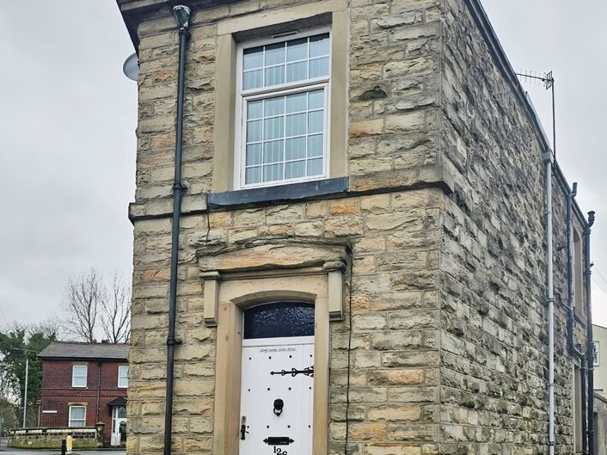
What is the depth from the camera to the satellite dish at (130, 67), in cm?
1078.9
